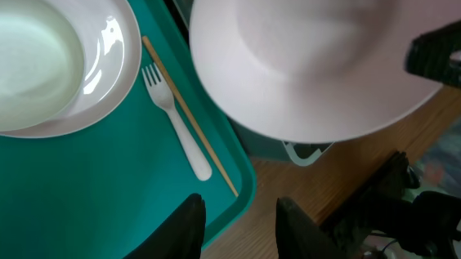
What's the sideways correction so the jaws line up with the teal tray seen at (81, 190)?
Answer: Approximately 17.1 cm left.
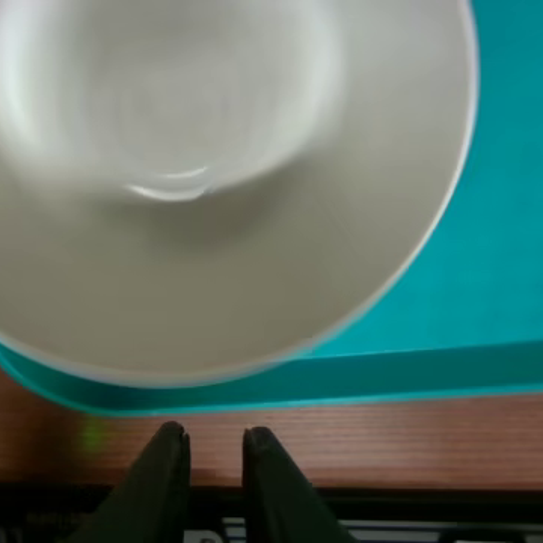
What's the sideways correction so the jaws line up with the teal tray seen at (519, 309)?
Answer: Approximately 11.7 cm right.
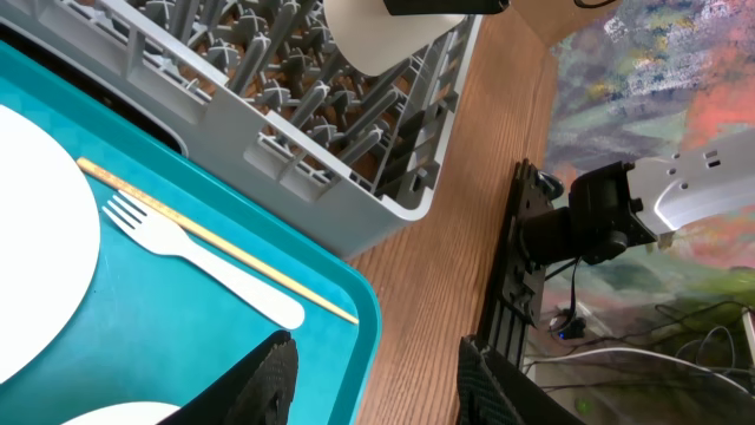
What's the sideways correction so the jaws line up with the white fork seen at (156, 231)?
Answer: Approximately 15.5 cm left.
